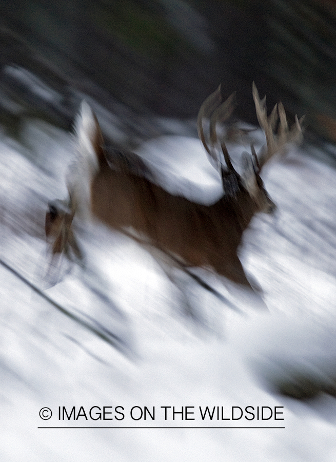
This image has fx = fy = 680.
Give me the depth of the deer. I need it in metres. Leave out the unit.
3.49
